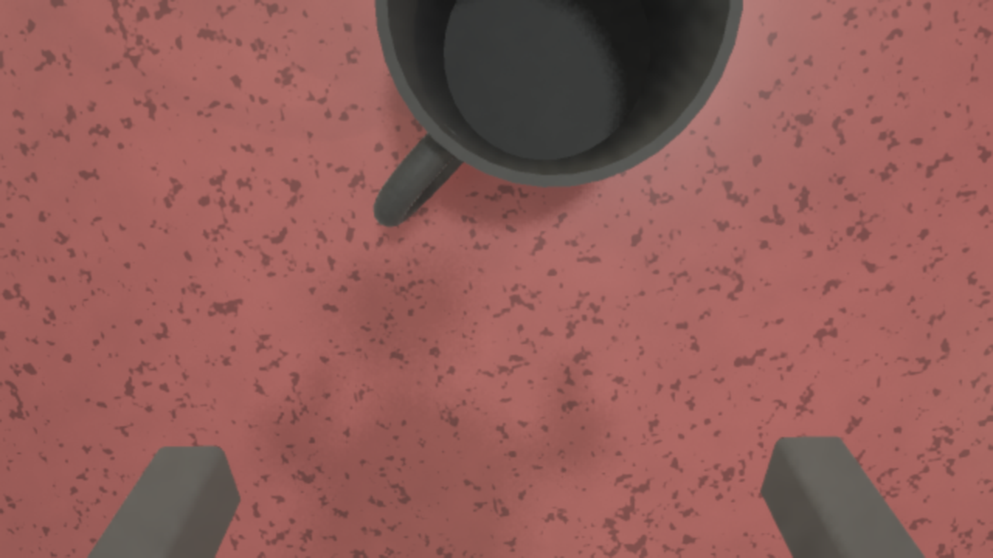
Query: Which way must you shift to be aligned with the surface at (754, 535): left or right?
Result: right
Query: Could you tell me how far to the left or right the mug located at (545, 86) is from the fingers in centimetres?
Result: 2.0 centimetres to the right
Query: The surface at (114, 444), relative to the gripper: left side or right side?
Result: left
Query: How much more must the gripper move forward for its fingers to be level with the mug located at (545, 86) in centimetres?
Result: 17.2 centimetres
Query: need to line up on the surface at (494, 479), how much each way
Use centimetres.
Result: 0.1 centimetres to the left and 15.1 centimetres down
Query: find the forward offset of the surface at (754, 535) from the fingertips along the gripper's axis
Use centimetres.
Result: 11.3 centimetres
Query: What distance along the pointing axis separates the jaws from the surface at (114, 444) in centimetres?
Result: 14.3 centimetres
